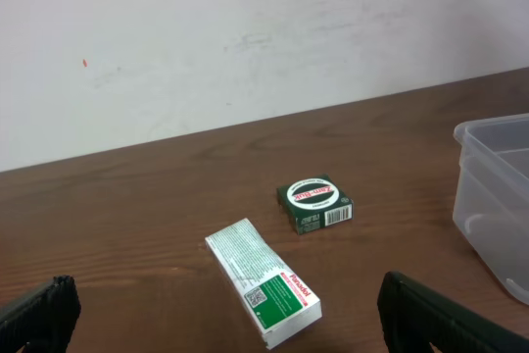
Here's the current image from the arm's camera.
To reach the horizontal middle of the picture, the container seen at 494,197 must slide left.
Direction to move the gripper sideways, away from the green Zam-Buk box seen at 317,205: left.
